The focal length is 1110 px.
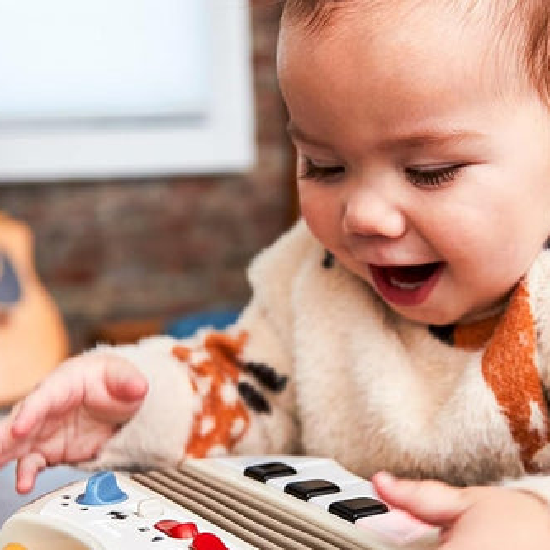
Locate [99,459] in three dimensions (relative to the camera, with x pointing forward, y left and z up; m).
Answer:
(0.75, 0.12, -0.13)

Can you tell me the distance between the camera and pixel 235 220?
357 centimetres

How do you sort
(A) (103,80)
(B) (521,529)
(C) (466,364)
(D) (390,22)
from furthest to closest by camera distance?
(A) (103,80) > (C) (466,364) > (D) (390,22) > (B) (521,529)

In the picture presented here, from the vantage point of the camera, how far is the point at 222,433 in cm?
81

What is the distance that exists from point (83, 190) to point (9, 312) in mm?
667

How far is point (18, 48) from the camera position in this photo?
10.6ft

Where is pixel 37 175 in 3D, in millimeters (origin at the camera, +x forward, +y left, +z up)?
(3213, 676, 280)

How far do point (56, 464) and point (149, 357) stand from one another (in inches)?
3.9

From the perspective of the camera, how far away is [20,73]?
3.23 meters

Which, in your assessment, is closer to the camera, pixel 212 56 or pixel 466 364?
pixel 466 364

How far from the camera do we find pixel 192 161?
3.46 m

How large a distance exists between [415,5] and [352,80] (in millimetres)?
54

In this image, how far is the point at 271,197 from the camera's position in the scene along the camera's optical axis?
11.9 feet

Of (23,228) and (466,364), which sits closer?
(466,364)

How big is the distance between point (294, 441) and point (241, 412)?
0.05 m

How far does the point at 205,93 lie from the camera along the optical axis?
3.50m

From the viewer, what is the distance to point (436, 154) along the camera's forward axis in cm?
62

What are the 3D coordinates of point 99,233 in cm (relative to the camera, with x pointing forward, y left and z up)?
(335, 52, 12)

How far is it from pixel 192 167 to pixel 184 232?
20 centimetres

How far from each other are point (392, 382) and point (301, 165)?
0.16 metres

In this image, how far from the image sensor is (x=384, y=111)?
0.61 metres

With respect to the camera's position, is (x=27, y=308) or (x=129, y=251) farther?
(x=129, y=251)

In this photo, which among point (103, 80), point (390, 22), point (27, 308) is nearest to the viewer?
point (390, 22)
